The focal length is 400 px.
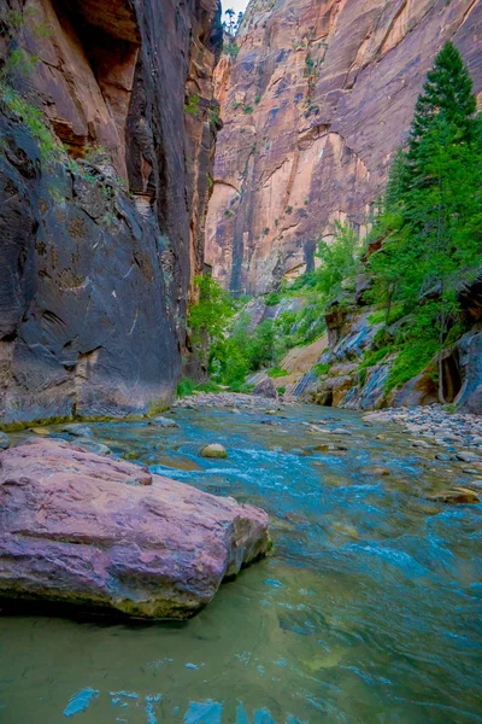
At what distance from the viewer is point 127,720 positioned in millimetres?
1030

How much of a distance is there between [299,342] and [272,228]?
24.2 m

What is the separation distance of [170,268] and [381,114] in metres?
41.4

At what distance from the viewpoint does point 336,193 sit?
46.7 metres

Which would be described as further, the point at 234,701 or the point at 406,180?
the point at 406,180

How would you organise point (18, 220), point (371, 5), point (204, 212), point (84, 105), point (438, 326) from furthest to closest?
point (371, 5) → point (204, 212) → point (438, 326) → point (84, 105) → point (18, 220)

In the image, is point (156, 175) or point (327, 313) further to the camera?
point (327, 313)

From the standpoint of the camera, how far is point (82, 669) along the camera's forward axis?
1226 mm

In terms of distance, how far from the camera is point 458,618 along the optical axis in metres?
1.80

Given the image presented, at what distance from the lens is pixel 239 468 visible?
13.8 feet

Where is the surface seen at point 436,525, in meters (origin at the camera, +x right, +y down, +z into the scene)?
(1.41, 1.18, 2.88)

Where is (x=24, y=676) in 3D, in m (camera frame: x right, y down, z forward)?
(-0.63, 0.92, 1.17)

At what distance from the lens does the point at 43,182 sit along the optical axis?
5453 mm

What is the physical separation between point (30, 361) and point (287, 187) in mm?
53232

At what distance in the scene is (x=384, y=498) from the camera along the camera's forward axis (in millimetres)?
3449

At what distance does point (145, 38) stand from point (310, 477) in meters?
11.8

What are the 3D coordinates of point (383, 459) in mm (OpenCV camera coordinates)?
(1841, 1251, 5145)

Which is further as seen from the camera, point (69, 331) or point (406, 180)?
point (406, 180)

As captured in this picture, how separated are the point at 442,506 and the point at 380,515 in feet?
2.13

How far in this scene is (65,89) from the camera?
8.02 meters

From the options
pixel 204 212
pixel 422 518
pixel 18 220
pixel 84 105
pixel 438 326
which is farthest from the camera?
pixel 204 212

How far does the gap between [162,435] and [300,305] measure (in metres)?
40.1

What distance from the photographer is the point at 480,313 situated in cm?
1005
